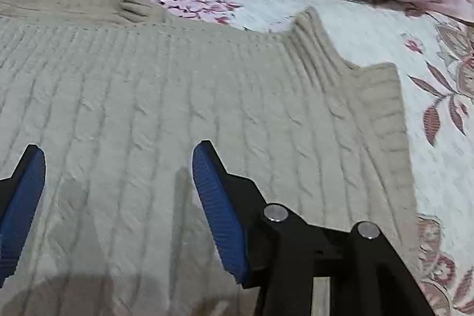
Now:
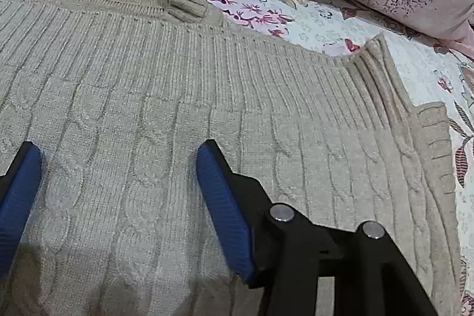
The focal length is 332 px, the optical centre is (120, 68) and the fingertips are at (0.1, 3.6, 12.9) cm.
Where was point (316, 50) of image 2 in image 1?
[260, 29]
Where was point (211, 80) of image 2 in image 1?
[152, 67]
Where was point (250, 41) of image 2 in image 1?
[190, 30]
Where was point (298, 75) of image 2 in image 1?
[231, 54]
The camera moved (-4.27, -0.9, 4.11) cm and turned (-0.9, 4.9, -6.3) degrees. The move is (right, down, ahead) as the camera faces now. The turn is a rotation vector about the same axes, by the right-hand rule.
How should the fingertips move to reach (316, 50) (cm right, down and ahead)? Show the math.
In image 1: (260, 29)
Lens distortion: too large to triangulate
Depth ~ 19.0 cm
Right of the camera ~ 12.9 cm
Down from the camera ~ -1.2 cm
Offset = (right, down, depth) - fingertips = (12.9, -1.2, 19.0) - (0.1, 3.6, 12.9) = (12.8, -4.8, 6.1) cm
Would closing now pinch that exact spot? no
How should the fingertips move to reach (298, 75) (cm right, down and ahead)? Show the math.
In image 1: (231, 54)
Lens distortion: too large to triangulate
Depth ~ 15.2 cm
Right of the camera ~ 9.1 cm
Down from the camera ~ 0.4 cm
Offset = (right, down, depth) - fingertips = (9.1, 0.4, 15.2) - (0.1, 3.6, 12.9) = (9.0, -3.2, 2.3) cm
Would closing now pinch that exact spot? no
